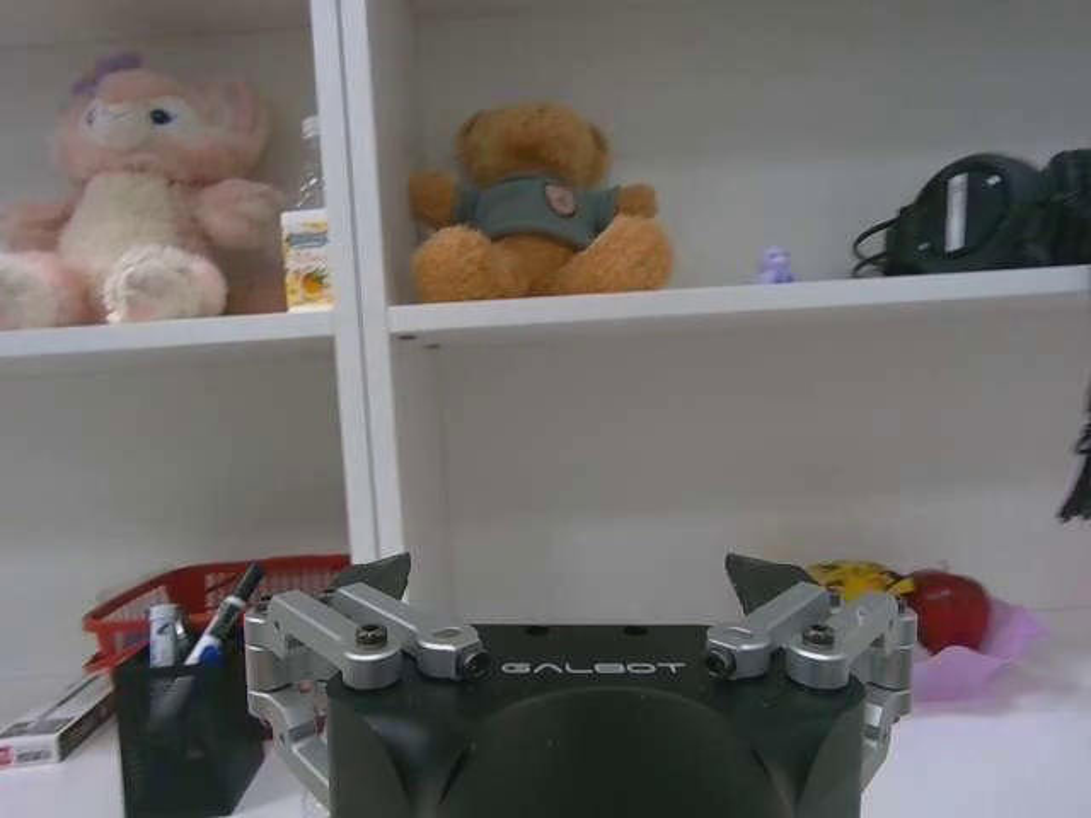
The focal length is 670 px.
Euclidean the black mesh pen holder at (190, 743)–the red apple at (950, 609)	63 centimeters
